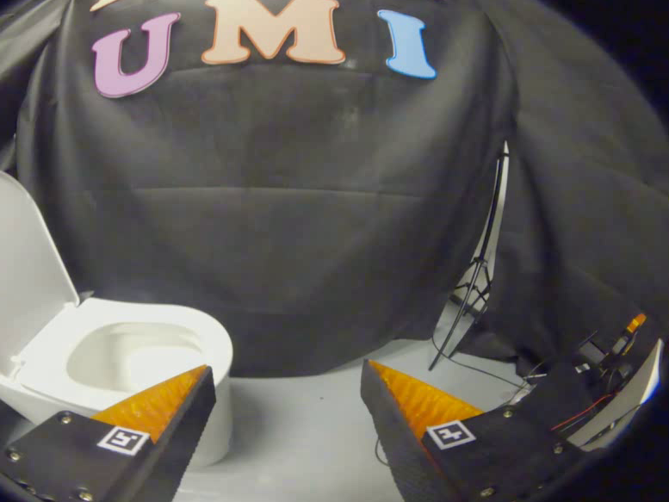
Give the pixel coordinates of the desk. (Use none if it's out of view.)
none
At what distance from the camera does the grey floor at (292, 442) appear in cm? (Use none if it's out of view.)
58.7 centimetres from the camera.
